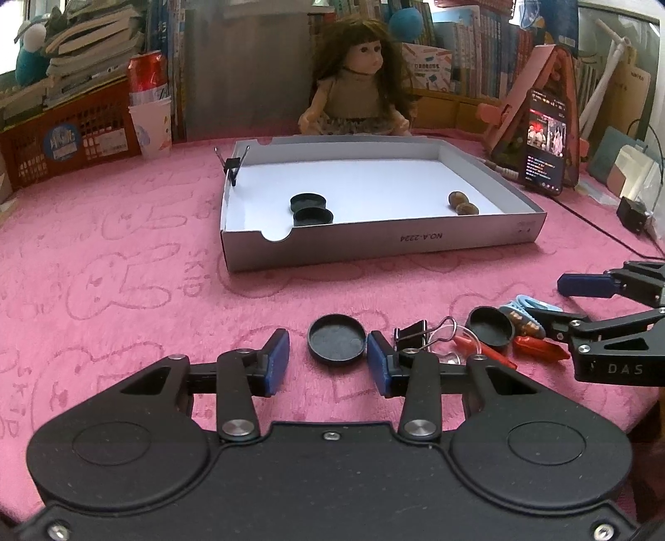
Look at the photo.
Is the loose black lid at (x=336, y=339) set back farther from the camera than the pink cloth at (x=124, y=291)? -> No
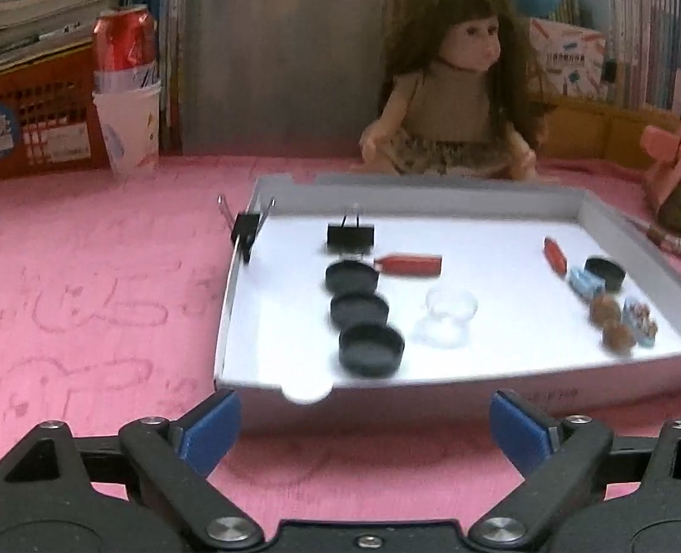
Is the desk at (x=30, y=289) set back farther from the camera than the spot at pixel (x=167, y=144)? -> No
